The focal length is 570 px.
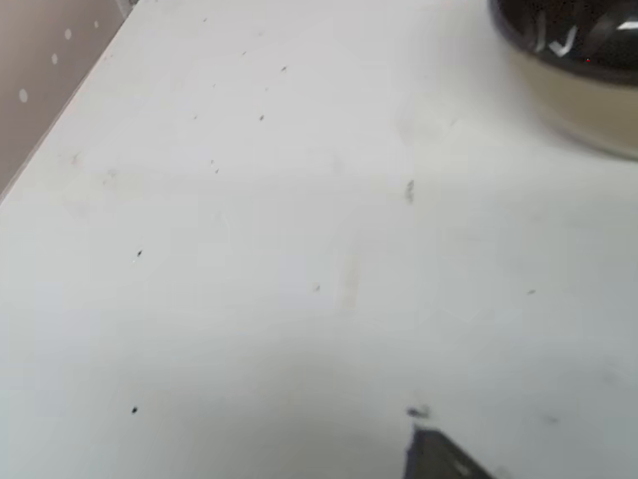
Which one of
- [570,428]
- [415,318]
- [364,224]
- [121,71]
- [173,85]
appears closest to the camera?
[570,428]

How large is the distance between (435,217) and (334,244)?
42mm

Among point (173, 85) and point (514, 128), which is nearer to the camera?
point (514, 128)

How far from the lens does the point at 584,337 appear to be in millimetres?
228

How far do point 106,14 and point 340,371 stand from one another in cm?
42.9

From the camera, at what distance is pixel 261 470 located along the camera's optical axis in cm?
21.3

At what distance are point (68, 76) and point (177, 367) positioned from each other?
0.34 metres

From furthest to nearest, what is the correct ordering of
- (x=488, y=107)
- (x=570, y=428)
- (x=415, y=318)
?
(x=488, y=107) → (x=415, y=318) → (x=570, y=428)

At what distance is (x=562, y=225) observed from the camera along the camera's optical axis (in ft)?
0.83

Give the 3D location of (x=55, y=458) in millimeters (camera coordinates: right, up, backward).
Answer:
(-104, -82, -224)

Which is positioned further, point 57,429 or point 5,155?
point 5,155

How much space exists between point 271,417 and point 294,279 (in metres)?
0.06

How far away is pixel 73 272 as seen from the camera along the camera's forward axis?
28.0 cm

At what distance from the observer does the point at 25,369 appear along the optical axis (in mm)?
249

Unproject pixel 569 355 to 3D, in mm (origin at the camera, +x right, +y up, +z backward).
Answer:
(74, -31, -225)

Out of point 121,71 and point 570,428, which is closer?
point 570,428

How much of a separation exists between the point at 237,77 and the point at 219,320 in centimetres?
16.4

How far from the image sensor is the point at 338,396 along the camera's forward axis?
0.23 m

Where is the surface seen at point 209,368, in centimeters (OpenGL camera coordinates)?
(-4.5, -4.8, -23.8)

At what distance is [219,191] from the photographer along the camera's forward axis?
296mm

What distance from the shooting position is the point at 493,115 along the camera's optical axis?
0.29 metres

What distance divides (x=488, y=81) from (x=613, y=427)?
0.503ft

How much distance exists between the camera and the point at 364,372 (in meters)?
0.23
